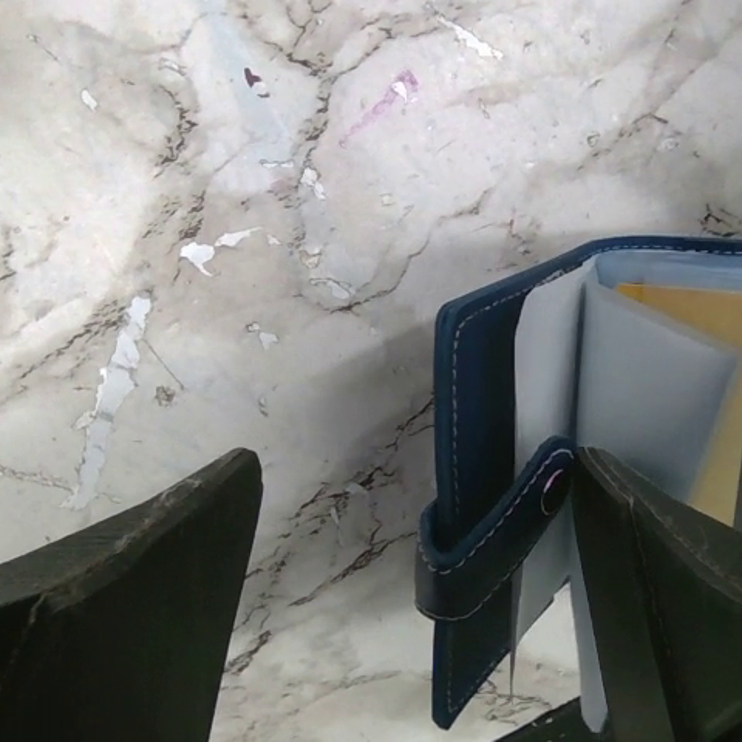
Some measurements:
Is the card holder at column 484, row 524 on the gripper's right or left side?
right
